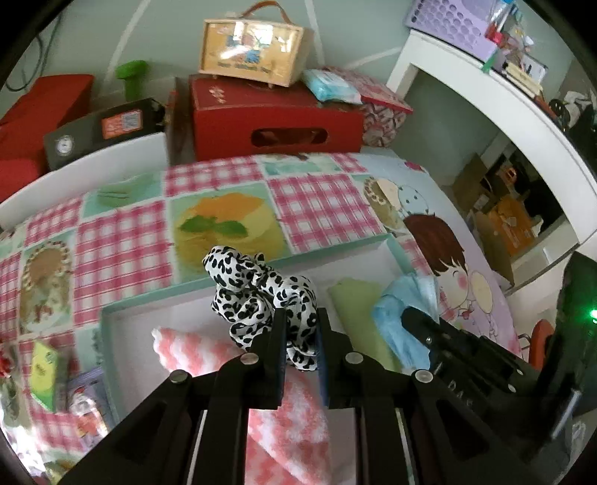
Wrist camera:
depth of the patterned tin at [381, 108] - 44.0 centimetres
the black-and-white spotted scrunchie at [258, 295]–the green cloth at [355, 317] distance - 11.3 centimetres
distance the pink-checked cartoon tablecloth at [317, 198] to the blue cloth at [396, 317] - 17.1 centimetres
estimated depth of the green cloth at [355, 317] - 20.6 centimetres
3D distance between the red carton at [276, 116] and the spot at [393, 190] - 22.6 centimetres
the pink-checked cartoon tablecloth at [317, 198] observed depth - 27.6 centimetres
camera range to the blue cloth at [396, 317] - 17.1 centimetres
